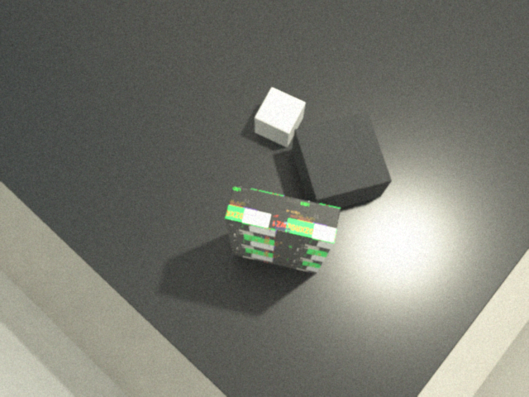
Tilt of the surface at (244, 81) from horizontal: 0 degrees
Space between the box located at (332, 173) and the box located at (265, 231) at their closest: 3.8 cm
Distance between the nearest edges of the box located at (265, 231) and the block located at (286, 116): 12.4 cm
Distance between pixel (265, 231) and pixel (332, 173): 15.9 cm
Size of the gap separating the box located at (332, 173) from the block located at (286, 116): 0.7 cm
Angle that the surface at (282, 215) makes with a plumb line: 90 degrees
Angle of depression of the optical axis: 73 degrees
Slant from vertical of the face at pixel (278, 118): 90 degrees
